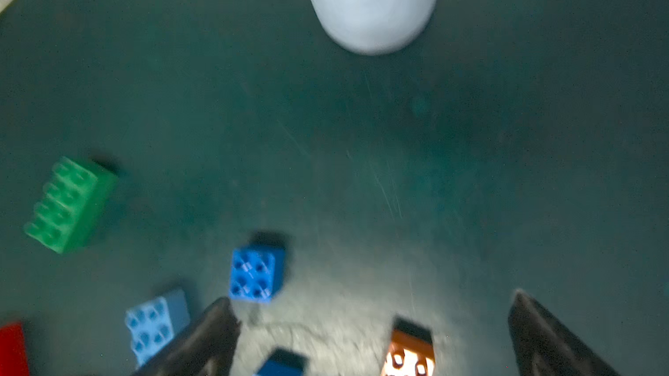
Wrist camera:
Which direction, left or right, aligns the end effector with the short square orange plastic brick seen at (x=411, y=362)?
I'm going with right.
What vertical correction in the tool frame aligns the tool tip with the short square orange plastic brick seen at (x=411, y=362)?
The TCP, moving up or down in the tool frame to center on the short square orange plastic brick seen at (x=411, y=362), needs to go 128 millimeters down.
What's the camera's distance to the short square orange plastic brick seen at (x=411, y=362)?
Depth: 206 millimeters.
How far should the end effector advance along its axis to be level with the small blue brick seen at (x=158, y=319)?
84 millimeters along the approach axis.
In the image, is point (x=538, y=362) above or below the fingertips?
In the image, point (x=538, y=362) is below the fingertips.
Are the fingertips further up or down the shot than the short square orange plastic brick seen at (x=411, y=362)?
In the shot, the fingertips appear further up.
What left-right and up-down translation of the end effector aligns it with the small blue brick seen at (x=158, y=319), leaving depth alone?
Shift it 159 millimeters to the left and 123 millimeters down.
